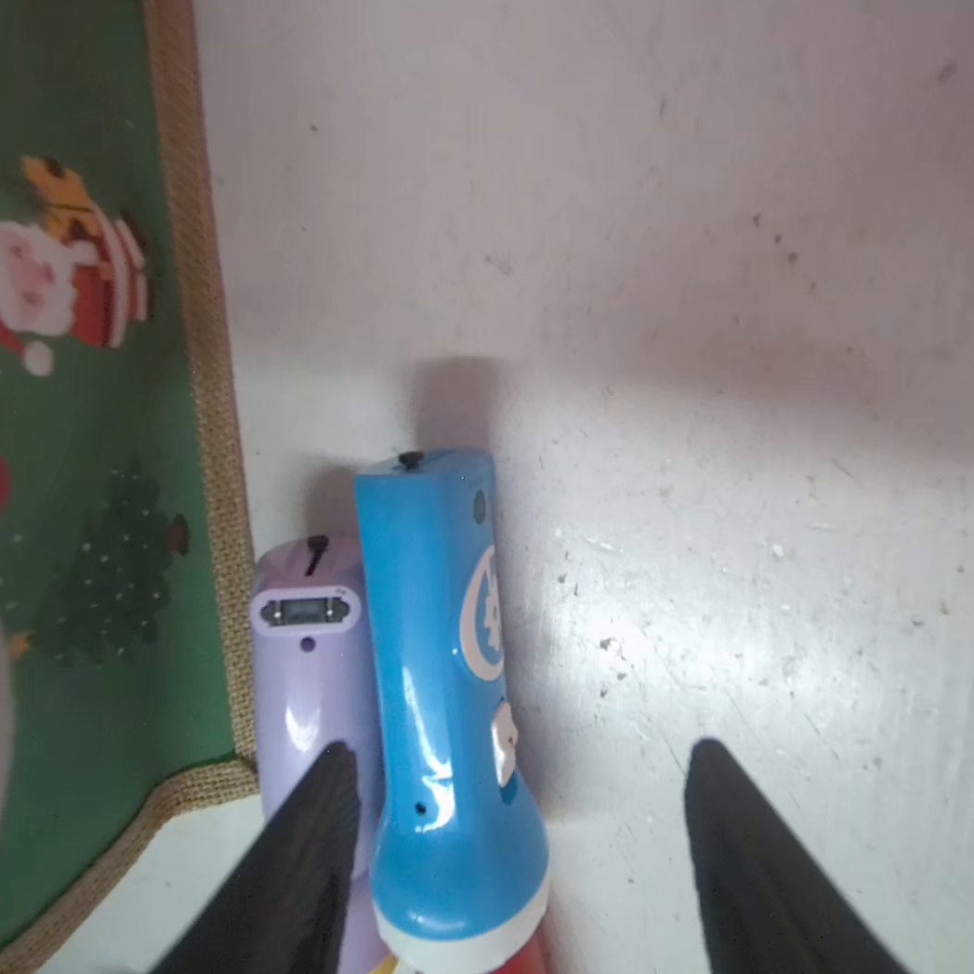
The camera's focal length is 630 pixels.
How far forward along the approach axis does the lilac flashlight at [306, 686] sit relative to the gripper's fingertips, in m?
around 0.057 m
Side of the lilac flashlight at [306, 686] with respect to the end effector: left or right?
left
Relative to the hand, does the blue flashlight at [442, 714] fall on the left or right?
left
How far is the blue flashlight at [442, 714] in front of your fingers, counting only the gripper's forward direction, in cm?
around 4.4 cm
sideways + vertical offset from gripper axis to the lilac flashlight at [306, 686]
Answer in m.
left 0.059 m; down 0.046 m
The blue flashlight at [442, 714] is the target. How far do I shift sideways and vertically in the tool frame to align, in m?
left 0.021 m; down 0.040 m
